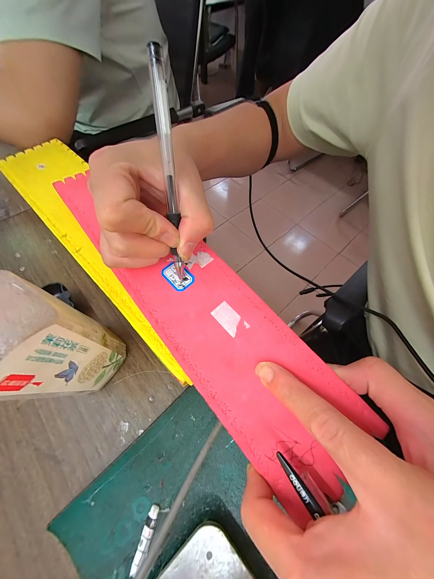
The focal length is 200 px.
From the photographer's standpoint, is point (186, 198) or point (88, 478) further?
point (88, 478)

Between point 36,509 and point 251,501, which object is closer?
point 251,501

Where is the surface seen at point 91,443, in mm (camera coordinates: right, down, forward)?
(-117, 143, 185)

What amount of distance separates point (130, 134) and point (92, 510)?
0.687 m

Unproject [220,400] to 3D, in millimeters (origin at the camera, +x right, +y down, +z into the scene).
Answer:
(2, 75, 134)

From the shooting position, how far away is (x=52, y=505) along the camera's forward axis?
0.165m

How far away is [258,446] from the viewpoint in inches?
4.88

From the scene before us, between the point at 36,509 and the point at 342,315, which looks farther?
the point at 342,315

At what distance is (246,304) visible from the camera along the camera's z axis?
0.533ft

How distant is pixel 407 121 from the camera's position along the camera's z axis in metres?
0.187

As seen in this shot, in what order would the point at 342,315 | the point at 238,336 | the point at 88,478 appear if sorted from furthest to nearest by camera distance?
the point at 342,315
the point at 88,478
the point at 238,336

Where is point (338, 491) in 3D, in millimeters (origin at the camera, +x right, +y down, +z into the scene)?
(70, 117, 116)

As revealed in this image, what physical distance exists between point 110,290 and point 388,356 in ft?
1.210

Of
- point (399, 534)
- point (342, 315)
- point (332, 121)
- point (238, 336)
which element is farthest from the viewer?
point (342, 315)

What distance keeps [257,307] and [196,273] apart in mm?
59

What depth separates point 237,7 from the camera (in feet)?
5.312

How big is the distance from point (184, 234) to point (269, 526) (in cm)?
16.2

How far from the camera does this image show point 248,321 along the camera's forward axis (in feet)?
0.511

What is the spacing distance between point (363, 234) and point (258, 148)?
1234 millimetres

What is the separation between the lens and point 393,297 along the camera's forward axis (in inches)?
9.87

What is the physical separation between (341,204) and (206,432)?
5.094ft

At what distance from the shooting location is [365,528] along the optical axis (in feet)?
0.274

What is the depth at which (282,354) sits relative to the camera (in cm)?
14.6
